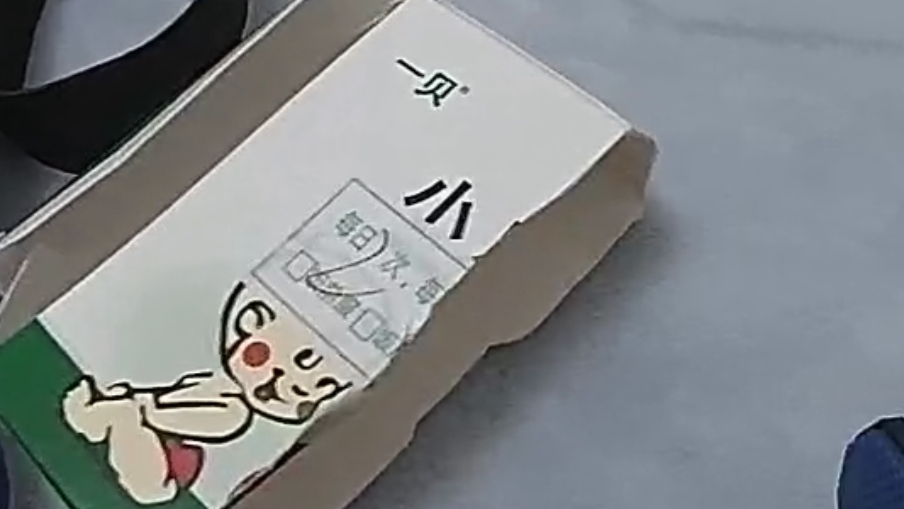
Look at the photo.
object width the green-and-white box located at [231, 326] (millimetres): 50
